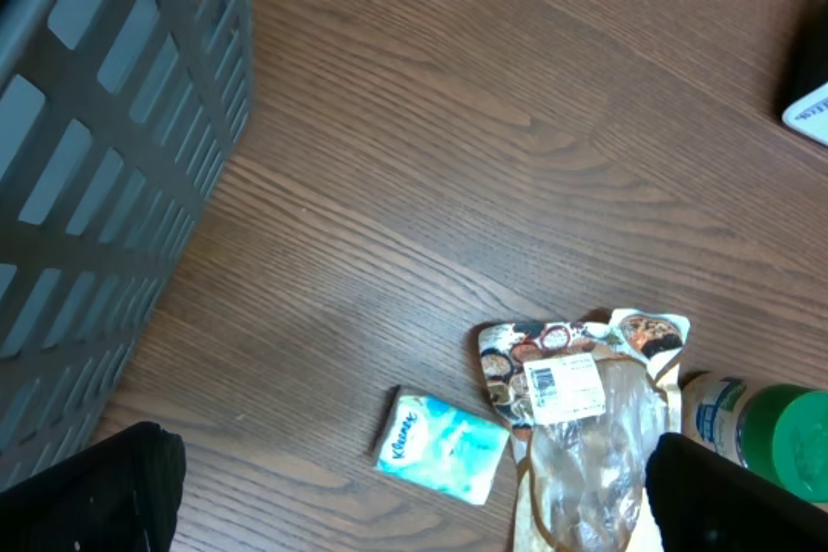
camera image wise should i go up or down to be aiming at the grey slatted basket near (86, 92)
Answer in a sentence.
Aiming the end effector at the grey slatted basket requires, in the camera image, a move up.

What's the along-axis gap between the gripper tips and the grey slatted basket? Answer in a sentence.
The grey slatted basket lies ahead of the gripper tips, along the gripper axis, by 6.1 centimeters.

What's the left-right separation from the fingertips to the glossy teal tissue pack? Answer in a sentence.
The lateral shift required before the jaws line up with the glossy teal tissue pack is 2.0 centimeters to the right.

